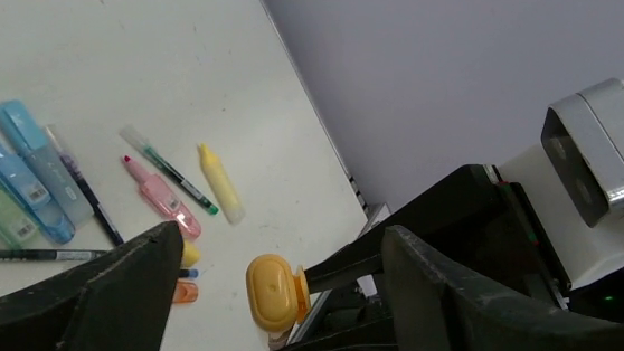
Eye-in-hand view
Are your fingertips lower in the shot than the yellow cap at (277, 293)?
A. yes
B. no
B
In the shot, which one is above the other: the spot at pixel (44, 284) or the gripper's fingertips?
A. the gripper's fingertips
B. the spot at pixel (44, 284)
A
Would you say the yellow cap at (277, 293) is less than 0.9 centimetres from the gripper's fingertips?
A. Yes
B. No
B
